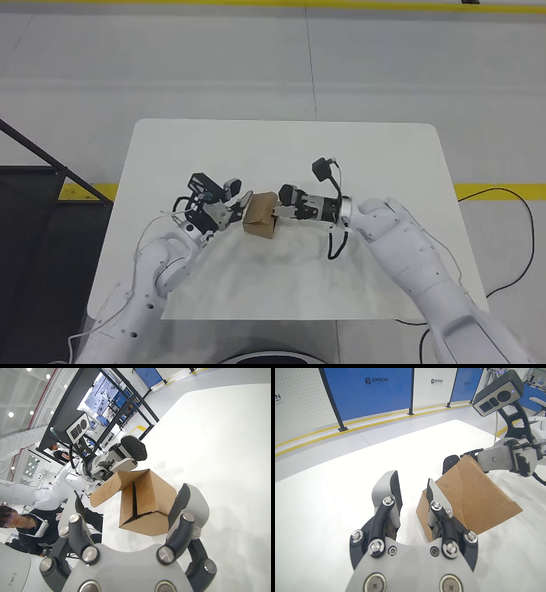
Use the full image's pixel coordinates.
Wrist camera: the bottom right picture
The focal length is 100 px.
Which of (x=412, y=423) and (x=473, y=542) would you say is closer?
(x=473, y=542)

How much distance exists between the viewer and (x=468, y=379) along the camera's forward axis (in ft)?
8.833

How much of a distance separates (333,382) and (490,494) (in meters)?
2.157

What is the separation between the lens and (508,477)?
1.050 feet

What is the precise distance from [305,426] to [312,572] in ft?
7.054

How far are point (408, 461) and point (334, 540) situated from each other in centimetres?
26.9

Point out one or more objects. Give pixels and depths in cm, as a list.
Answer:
- carton (476, 499): 10.5 cm

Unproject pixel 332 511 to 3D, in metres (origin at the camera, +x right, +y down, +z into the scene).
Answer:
(-0.179, 0.068, 0.218)

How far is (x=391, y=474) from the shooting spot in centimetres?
11.2

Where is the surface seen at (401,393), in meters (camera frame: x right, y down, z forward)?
(-0.239, -1.717, 1.944)

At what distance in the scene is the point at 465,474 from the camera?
0.117 m

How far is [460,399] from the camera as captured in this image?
10.135 feet

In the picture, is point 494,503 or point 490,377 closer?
point 494,503

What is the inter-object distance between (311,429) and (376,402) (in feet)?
3.848

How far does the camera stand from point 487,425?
237.3 centimetres

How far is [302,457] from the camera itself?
1238 mm

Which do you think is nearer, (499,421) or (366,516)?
(366,516)

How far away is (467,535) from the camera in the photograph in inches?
2.66
